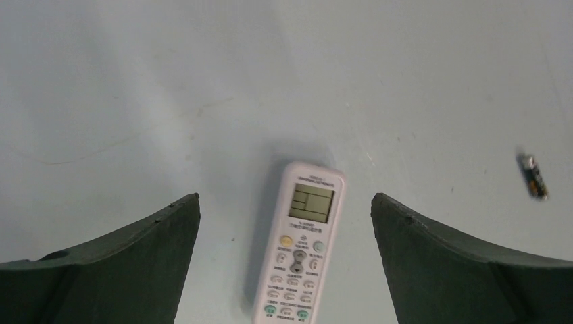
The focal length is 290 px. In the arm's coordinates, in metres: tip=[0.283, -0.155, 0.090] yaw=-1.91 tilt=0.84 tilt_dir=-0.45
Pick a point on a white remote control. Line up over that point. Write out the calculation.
White remote control: at (313, 185)
Where the gripper would land: (274, 182)
Offset right in the image ≈ 0.028 m
Offset up in the image ≈ -0.001 m
Image right, in the arm's axes = (cos(yaw), sin(yaw)) = (cos(-1.91), sin(-1.91)) = (-0.333, -0.943)
Image up, in the arm's axes = (-sin(yaw), cos(yaw)) = (0.943, -0.333)
Move = offset right * image right + offset up * image up = 0.028 * (-0.333, -0.943) + (-0.001) * (0.943, -0.333) = (-0.010, -0.026) m
Goal = tip + move = (0.283, -0.155) + (-0.010, -0.026) = (0.273, -0.181) m
Length of the move = sqrt((-0.010)^2 + (-0.026)^2) = 0.028 m
Already lined up (within 0.02 m)? 0.028 >= 0.02, so no
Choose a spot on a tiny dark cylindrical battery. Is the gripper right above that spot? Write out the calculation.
Tiny dark cylindrical battery: at (530, 168)
Where the gripper would land: (274, 182)
Offset right in the image ≈ 0.230 m
Offset up in the image ≈ 0.009 m
Image right, in the arm's axes = (cos(yaw), sin(yaw)) = (cos(-1.91), sin(-1.91)) = (-0.333, -0.943)
Image up, in the arm's axes = (-sin(yaw), cos(yaw)) = (0.943, -0.333)
Move = offset right * image right + offset up * image up = 0.230 * (-0.333, -0.943) + 0.009 * (0.943, -0.333) = (-0.068, -0.220) m
Goal = tip + move = (0.283, -0.155) + (-0.068, -0.220) = (0.215, -0.375) m
Length of the move = sqrt((-0.068)^2 + (-0.220)^2) = 0.230 m
Lined up (within 0.02 m)? 0.230 >= 0.02, so no
